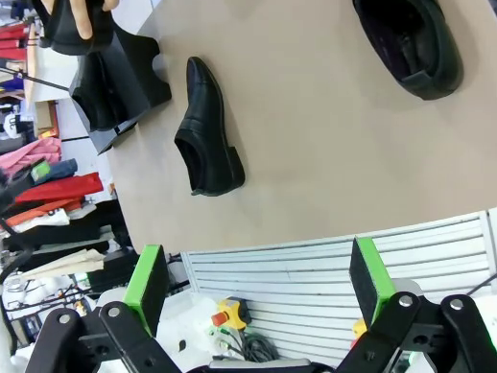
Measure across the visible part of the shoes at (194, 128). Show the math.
True size ~ 9.6 cm
Edges: (175, 134), (224, 120)
Size in the image = sqrt((224 - 175)**2 + (134 - 120)**2) = 51 px
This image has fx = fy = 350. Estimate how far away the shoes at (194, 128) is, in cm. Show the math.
Depth = focal length * true size / size in the image = 350 * 9.6 / 51 = 65.9 cm
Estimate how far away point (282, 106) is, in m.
0.55
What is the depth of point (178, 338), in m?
0.94
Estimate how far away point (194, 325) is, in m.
0.97
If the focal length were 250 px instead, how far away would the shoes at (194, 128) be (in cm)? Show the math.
Depth = focal length * true size / size in the image = 250 * 9.6 / 51 = 47.1 cm
